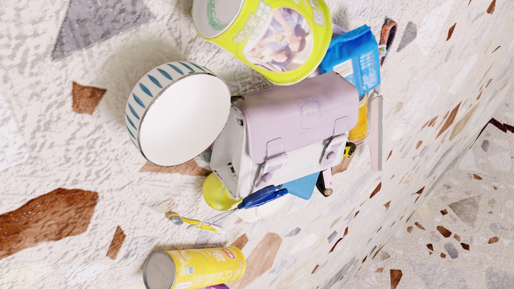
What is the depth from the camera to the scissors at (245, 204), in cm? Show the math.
Edge pixels: (187, 228), (278, 190)
Physical size across the line of sight ≈ 14.4 cm
Size in the image = √((278 - 187)² + (228 - 190)²) = 99 px
Focal length ≈ 370 px
Distance = focal length × physical size / size in the image = 370 × 14.4 / 99 = 53.8 cm
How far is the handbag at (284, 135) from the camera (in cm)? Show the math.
Edge pixels: (211, 156), (358, 106)
Physical size across the line of sight ≈ 22.4 cm
Size in the image = √((358 - 211)² + (156 - 106)²) = 155 px
Distance = focal length × physical size / size in the image = 370 × 22.4 / 155 = 53.5 cm
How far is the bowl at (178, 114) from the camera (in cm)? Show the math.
Edge pixels: (125, 110), (230, 110)
Physical size across the line of sight ≈ 11.4 cm
Size in the image = 230 - 125 = 105 px
Distance = focal length × physical size / size in the image = 370 × 11.4 / 105 = 40.2 cm
